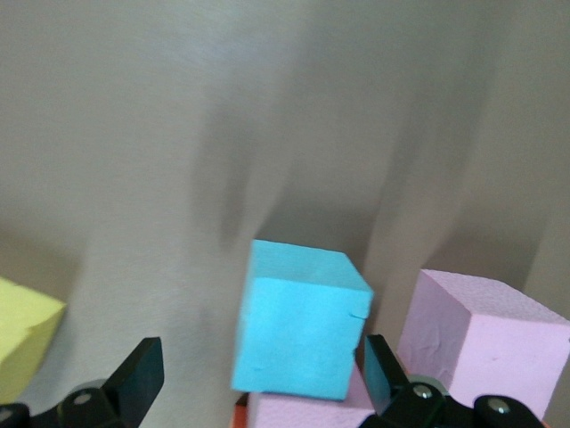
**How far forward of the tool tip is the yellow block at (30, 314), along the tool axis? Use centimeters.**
Around 2.9 centimeters to go.

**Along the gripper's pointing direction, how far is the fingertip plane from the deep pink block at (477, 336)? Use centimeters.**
About 0.7 centimeters.

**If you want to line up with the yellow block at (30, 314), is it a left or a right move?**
Should be left.

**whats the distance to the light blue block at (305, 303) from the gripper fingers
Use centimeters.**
That's about 2.8 centimeters.

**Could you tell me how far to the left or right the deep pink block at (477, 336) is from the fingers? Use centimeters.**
Something like 10.7 centimeters to the right.

